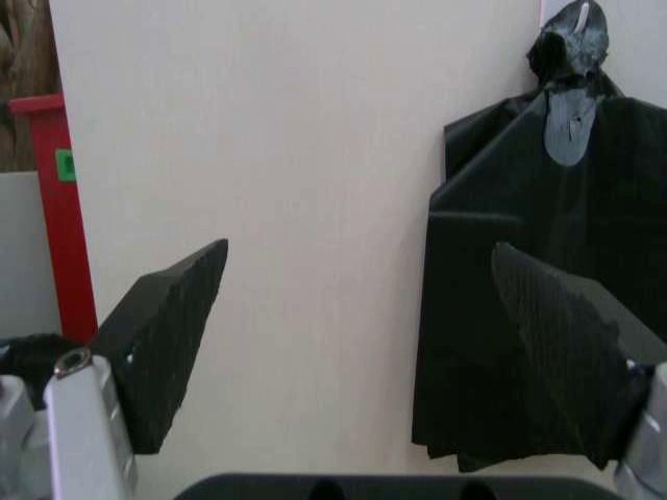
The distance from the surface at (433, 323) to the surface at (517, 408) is 5.3 in.
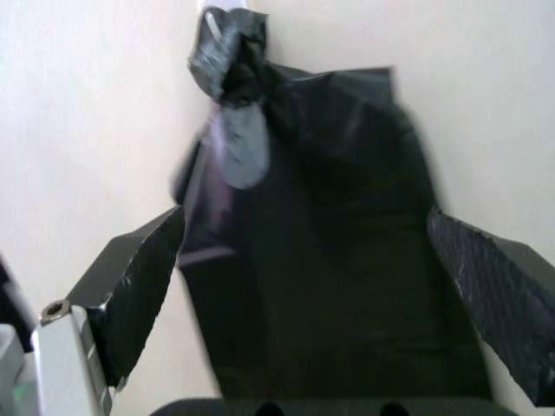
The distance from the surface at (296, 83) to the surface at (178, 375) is 16.5 in.
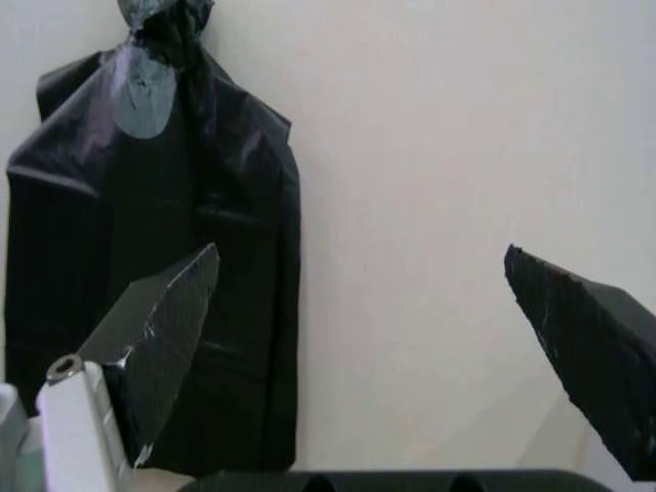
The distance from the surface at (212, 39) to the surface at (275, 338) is 9.5 in.
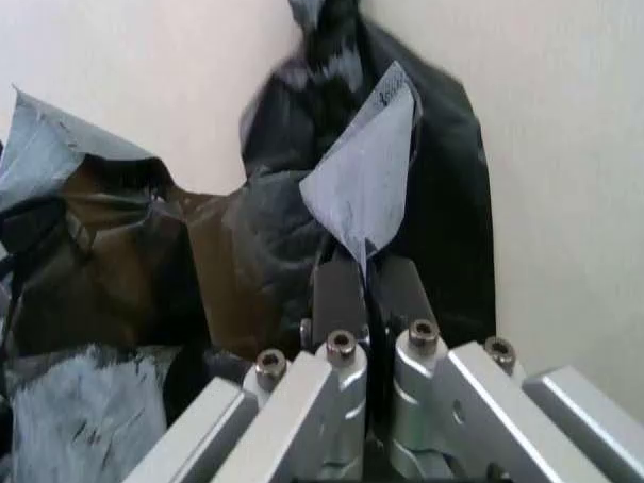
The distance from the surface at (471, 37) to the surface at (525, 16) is 2.0 in.
